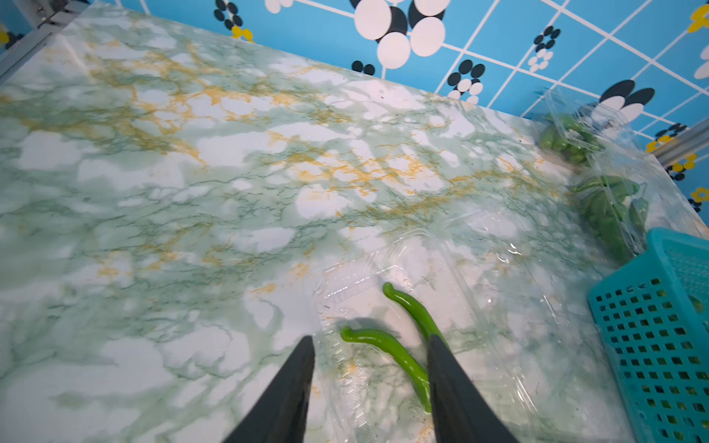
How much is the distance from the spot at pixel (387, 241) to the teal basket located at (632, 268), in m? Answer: approx. 0.269 metres
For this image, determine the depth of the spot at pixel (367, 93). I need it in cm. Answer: approx. 40.9 centimetres
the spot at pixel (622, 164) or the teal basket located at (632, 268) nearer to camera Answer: the teal basket located at (632, 268)
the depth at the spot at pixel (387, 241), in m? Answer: approx. 0.287 metres
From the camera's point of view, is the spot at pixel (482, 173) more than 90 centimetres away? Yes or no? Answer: no
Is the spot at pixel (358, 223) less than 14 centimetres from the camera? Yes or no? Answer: no
